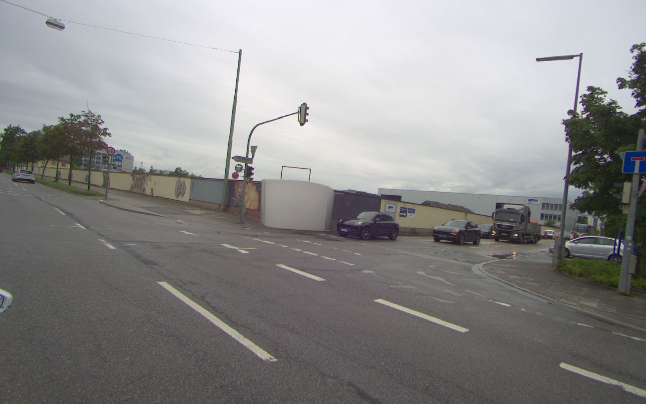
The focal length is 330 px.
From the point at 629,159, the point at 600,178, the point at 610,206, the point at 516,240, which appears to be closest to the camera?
the point at 629,159

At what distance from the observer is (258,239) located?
42.1 ft

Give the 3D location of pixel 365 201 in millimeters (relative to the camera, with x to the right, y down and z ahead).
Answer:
(2917, -689, 23758)

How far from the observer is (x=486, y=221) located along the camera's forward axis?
42.8 meters

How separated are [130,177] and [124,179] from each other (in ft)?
7.24

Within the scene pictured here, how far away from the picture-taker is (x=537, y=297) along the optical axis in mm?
8287

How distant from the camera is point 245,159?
1853cm

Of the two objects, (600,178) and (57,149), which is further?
(57,149)

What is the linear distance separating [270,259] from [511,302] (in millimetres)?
5835

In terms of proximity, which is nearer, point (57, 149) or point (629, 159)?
point (629, 159)

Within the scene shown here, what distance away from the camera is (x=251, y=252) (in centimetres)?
944

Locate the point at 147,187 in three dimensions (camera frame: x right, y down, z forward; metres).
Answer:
(-19.04, -2.47, 35.73)

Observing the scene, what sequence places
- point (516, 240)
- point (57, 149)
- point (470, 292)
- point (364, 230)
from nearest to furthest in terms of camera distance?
point (470, 292)
point (364, 230)
point (516, 240)
point (57, 149)

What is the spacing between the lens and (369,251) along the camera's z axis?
1348 cm

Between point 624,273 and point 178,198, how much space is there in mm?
30274

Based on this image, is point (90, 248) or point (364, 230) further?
point (364, 230)

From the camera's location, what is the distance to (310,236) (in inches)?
669

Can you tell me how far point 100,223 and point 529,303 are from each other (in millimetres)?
13541

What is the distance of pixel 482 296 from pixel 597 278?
5.69m

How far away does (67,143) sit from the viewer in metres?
33.2

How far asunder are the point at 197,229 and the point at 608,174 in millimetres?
16091

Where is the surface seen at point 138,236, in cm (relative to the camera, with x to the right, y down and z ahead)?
(-551, 71, 982)

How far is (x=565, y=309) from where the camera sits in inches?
291
